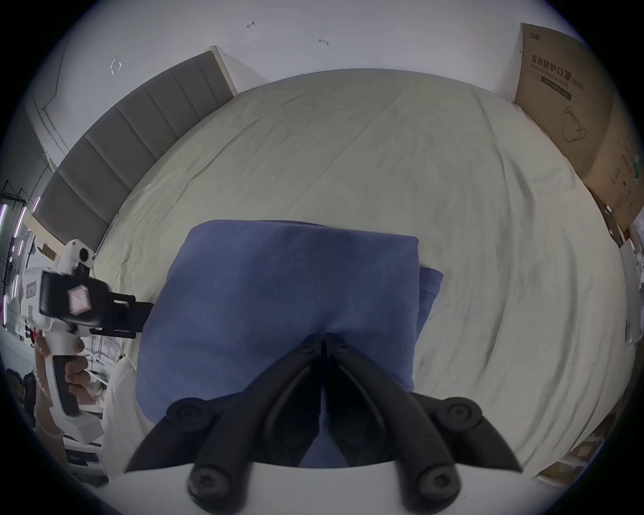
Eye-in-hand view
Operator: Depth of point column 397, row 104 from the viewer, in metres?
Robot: 0.366 m
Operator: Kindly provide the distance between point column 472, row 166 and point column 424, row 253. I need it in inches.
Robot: 7.5 in
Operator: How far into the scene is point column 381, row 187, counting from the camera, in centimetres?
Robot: 21.0 cm
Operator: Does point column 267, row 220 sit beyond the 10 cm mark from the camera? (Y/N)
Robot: Y
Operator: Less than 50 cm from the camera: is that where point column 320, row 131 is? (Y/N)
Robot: Y
